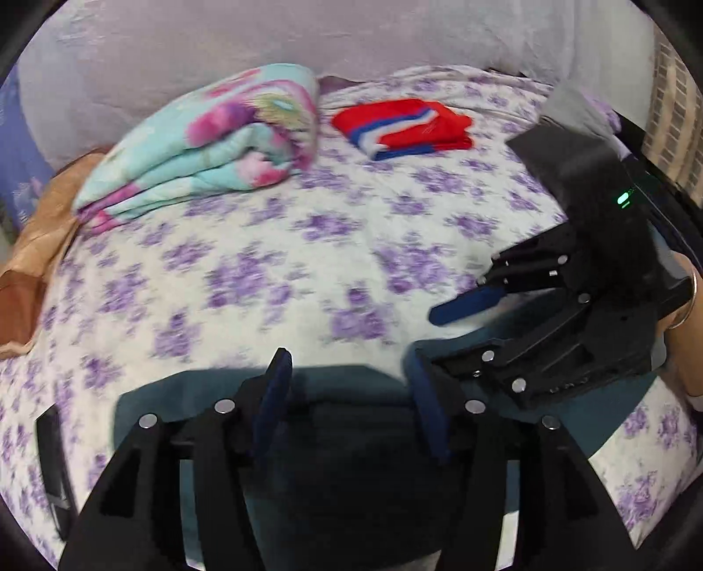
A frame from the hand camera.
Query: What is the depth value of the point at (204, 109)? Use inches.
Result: approximately 11.3in
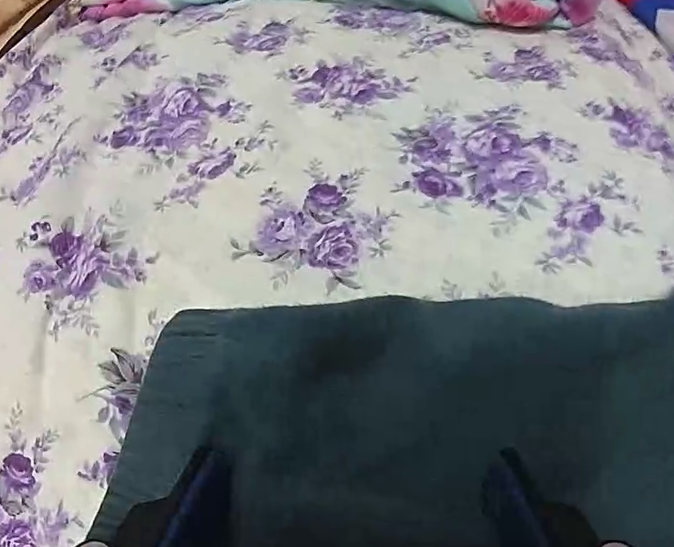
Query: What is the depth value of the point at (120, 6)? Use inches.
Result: approximately 13.7in
